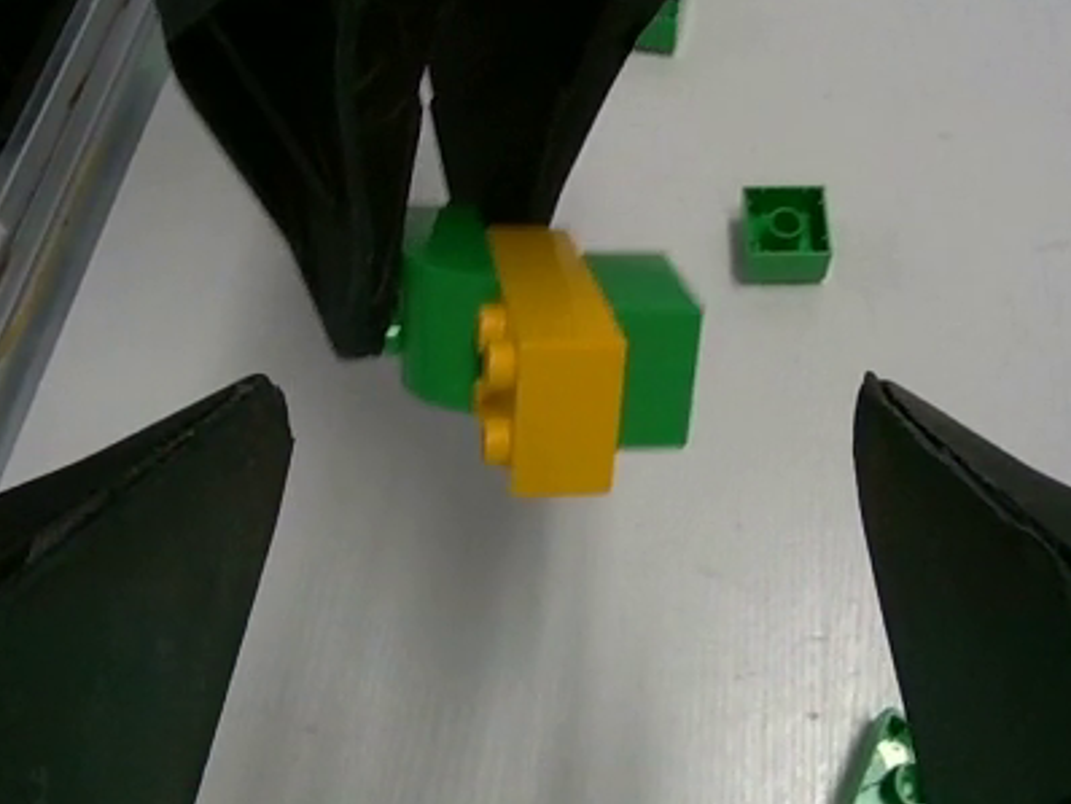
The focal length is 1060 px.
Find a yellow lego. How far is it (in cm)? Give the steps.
Location: (550, 340)
Opposite edges: (481, 359), (621, 365)
Size in the image = sqrt((621 - 481)^2 + (365 - 359)^2) = 140 px
Real size: about 2.5 cm
Depth = focal length * real size / size in the image = 1060 * 2.5 / 140 = 18.9 cm
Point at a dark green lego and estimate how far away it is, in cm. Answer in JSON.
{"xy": [878, 797], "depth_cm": 31.1}
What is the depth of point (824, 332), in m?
0.400
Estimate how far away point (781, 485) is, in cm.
37.1
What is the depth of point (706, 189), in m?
0.434
